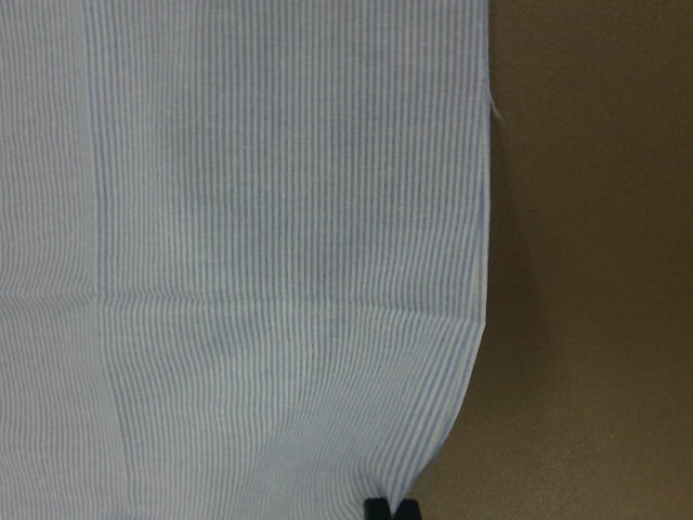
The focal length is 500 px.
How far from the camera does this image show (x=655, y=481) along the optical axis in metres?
0.19

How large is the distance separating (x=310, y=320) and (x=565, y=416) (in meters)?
0.11

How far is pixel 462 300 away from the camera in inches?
7.48

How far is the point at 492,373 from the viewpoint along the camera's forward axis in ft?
0.64

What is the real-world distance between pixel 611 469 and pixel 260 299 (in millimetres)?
152

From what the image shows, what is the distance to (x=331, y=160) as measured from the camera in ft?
0.62

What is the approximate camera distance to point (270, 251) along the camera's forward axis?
197 millimetres

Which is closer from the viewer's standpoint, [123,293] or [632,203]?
[632,203]

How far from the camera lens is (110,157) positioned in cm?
20.2

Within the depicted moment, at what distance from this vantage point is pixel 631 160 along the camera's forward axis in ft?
0.58

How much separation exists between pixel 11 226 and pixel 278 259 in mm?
119

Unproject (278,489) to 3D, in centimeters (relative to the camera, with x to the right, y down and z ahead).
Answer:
(-2.9, 9.7, 20.9)

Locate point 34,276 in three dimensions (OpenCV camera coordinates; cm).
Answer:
(-13.5, 0.8, 21.5)

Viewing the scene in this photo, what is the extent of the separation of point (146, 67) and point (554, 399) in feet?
0.67

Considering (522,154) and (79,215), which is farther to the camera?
(79,215)

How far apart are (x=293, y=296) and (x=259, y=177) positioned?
0.05 meters

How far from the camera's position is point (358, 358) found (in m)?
0.20

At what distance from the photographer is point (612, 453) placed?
0.19 meters

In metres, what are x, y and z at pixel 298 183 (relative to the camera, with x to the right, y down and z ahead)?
(-0.019, -0.029, 0.192)

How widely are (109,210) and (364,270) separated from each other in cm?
10.7
